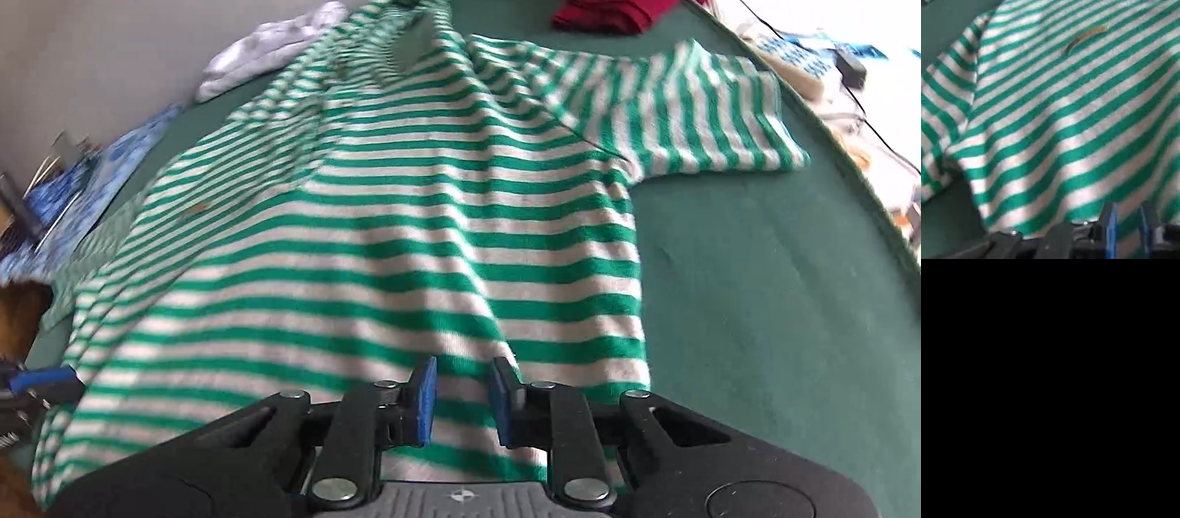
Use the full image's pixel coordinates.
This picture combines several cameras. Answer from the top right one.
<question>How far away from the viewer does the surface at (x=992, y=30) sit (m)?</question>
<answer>0.348</answer>
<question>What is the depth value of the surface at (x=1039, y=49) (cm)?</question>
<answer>30.7</answer>
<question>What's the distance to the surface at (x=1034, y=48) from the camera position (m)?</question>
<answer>0.311</answer>
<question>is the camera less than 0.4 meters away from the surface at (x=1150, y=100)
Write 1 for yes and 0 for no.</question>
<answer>1</answer>
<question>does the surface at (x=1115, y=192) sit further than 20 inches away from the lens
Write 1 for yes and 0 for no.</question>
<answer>0</answer>
